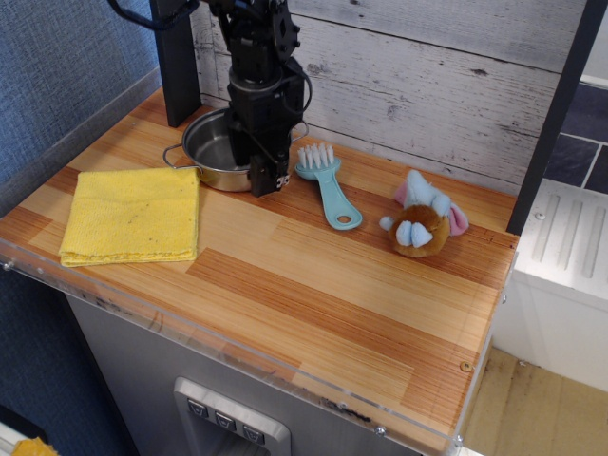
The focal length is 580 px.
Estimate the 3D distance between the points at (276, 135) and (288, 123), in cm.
1.6
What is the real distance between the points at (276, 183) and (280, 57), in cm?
9.9
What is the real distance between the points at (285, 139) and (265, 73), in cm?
5.8
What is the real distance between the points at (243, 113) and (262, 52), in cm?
6.5
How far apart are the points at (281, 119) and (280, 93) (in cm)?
2.6
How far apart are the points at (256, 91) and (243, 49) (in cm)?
3.1
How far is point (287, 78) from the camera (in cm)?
42.7
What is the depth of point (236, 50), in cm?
40.3
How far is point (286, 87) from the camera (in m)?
0.432
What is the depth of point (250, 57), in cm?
40.2
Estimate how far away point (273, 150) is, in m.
0.442
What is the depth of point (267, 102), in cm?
43.4
